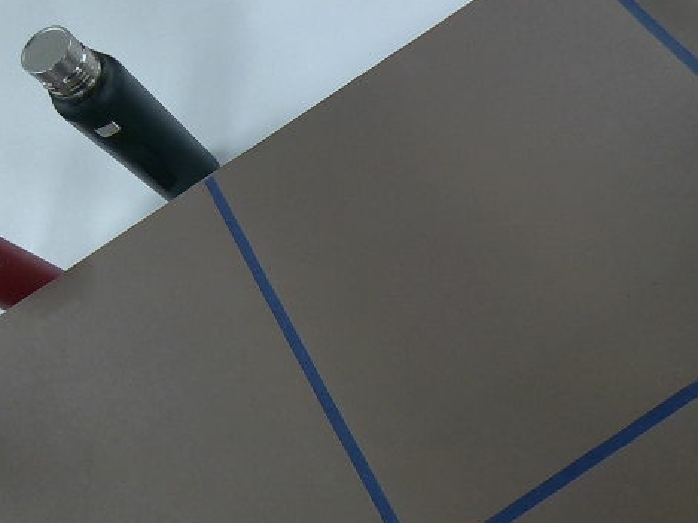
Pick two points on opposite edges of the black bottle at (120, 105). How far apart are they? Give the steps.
Actual span ≈ 6.5 cm
Endpoints: (89, 137), (140, 86)
Span in the image = √((140 - 89)² + (137 - 86)²) = 72 px
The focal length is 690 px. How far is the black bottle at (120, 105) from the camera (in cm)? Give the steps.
Depth = focal length · actual span / span in the image = 690 · 6.5 / 72 = 62.3 cm
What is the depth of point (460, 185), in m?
0.586
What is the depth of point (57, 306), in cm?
63.7
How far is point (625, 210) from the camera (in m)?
0.545
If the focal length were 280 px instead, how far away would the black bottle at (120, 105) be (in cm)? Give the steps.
Depth = focal length · actual span / span in the image = 280 · 6.5 / 72 = 25.3 cm
